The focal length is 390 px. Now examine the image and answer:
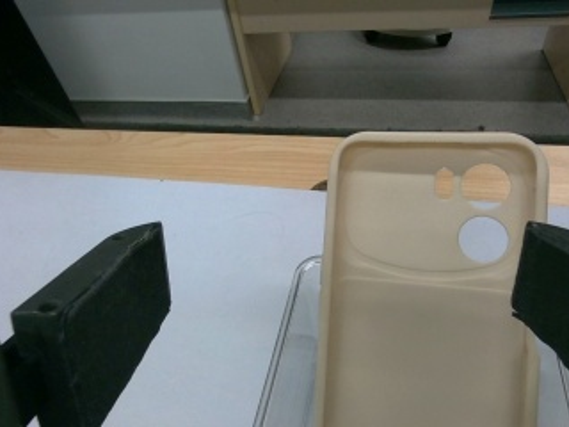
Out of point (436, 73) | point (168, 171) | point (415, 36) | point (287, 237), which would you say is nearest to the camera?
point (287, 237)

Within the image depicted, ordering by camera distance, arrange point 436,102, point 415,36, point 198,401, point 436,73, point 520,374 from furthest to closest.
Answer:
point 415,36 → point 436,73 → point 436,102 → point 198,401 → point 520,374

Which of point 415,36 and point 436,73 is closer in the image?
point 436,73

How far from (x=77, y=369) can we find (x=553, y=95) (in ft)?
5.653

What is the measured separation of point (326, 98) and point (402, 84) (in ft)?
1.050

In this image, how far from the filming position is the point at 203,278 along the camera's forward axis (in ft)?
0.851

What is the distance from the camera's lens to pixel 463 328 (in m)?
0.145

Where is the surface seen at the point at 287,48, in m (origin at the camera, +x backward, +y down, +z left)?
(-1.817, -0.775, -0.015)

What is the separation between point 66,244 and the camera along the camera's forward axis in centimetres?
30.2

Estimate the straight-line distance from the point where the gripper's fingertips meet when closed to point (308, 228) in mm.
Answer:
164

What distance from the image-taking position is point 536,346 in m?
0.134

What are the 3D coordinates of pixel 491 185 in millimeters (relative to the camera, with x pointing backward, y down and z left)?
(-288, -21, -160)

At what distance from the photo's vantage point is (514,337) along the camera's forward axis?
13.9 cm

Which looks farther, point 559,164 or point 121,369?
point 559,164

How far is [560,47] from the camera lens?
1.394 metres

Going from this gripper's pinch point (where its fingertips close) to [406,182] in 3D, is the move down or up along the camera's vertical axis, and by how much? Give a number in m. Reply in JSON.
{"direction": "up", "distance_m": 0.019}

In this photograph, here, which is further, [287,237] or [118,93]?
[118,93]

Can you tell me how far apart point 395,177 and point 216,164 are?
24.7cm

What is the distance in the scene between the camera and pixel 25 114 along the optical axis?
1.357 m

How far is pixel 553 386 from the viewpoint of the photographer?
179 mm

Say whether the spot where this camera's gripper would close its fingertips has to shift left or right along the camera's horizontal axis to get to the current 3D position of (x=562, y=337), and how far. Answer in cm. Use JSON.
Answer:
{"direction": "right", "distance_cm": 4.1}

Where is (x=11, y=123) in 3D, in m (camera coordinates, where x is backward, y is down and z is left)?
(-1.345, -0.302, 0.915)

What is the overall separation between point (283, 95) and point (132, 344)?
164.4cm

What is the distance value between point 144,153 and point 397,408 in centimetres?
34.8

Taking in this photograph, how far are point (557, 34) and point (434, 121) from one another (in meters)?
0.644

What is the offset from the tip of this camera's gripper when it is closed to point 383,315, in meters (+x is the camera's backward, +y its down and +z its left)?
(-0.041, 0.035, -0.024)

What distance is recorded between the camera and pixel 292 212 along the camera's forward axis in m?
0.289
